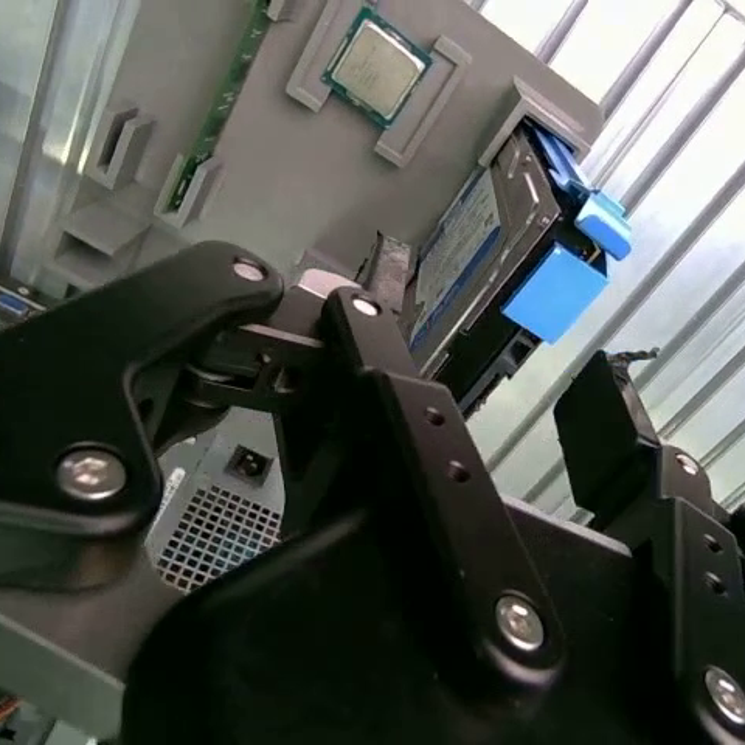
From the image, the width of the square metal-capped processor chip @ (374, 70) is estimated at 3.6 centimetres.
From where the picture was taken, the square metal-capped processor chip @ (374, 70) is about 27.5 centimetres away.
